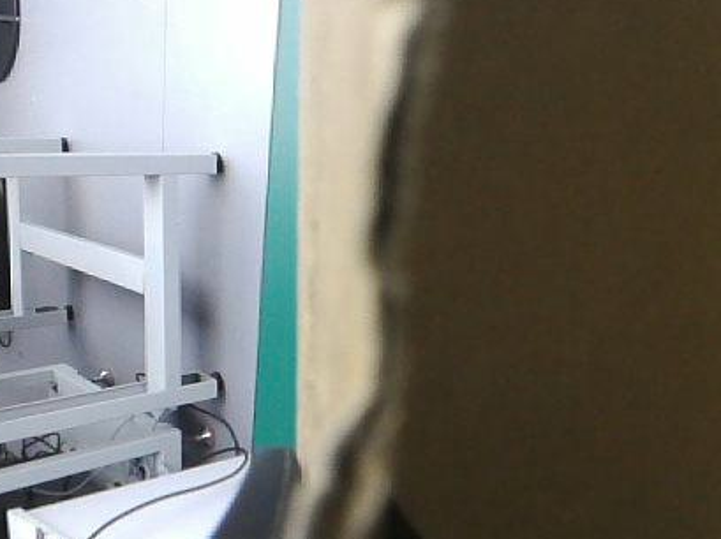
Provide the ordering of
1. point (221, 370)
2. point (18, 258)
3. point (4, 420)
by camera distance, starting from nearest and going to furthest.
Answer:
point (4, 420) → point (221, 370) → point (18, 258)

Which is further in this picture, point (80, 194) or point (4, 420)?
point (80, 194)

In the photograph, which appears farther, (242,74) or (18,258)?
(18,258)

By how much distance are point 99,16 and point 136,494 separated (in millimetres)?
1604

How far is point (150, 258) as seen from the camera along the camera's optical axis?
216.6 cm

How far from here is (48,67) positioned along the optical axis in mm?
3007

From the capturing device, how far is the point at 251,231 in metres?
2.22

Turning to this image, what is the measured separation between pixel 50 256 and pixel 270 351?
7.981 feet

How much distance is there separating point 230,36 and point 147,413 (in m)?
1.01

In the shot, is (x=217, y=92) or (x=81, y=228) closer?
(x=217, y=92)

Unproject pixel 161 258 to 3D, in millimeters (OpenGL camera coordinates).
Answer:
(-495, 29, -2138)

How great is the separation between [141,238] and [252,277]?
50.3 cm

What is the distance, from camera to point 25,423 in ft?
6.31

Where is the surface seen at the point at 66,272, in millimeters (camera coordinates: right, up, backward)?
(-1020, -9, -2968)

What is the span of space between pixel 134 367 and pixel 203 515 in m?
1.07

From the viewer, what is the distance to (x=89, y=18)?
2.75 m

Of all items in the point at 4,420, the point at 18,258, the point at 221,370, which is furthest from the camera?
the point at 18,258

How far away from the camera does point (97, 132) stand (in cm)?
277.5

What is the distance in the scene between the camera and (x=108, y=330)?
2.76m

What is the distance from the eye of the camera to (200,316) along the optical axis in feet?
7.94

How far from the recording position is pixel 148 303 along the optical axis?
2.19 metres

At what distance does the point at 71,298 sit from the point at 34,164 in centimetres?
111.2

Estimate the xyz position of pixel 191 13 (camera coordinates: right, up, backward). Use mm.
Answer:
(-454, 688, -2328)
